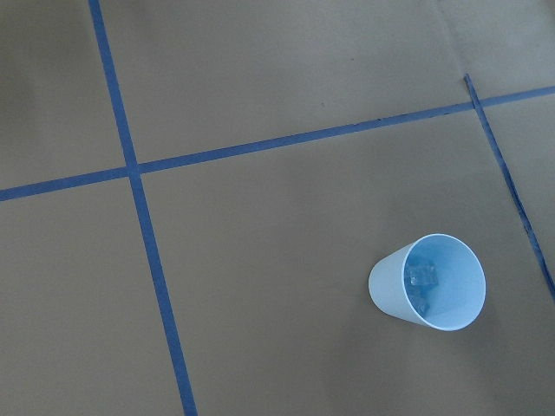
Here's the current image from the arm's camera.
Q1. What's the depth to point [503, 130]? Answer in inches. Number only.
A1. 18.9

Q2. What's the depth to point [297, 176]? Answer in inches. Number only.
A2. 16.0

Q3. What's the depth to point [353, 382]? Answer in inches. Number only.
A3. 14.6

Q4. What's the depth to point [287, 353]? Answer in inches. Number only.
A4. 14.3

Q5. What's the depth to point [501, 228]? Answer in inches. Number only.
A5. 17.6

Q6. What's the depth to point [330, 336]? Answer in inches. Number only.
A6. 14.8

